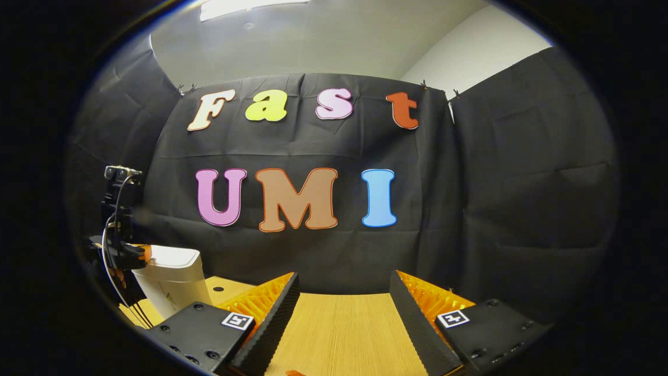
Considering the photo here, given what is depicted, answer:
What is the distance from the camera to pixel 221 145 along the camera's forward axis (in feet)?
2.713

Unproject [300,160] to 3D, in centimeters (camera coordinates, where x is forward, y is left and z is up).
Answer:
(85.1, 15.0, 14.2)

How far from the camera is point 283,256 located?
2.595 ft

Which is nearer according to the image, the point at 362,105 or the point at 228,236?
the point at 228,236

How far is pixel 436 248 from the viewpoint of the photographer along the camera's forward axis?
77.7cm

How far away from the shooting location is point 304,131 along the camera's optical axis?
89.8 cm

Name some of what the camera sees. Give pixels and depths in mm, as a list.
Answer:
- wooden table [344,337]: 406 mm

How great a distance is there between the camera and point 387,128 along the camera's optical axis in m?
0.910

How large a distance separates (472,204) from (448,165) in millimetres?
260

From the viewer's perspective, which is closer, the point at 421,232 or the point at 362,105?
the point at 421,232

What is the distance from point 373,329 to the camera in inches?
17.61

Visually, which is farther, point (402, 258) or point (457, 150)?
point (457, 150)

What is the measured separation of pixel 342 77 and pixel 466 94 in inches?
31.05

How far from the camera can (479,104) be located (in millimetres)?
757

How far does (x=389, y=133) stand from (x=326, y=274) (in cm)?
82.7

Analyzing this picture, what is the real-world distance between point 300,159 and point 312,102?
0.387 m

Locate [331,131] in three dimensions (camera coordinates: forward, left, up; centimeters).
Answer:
(89.2, 1.0, 31.4)

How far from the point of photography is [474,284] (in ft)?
2.124
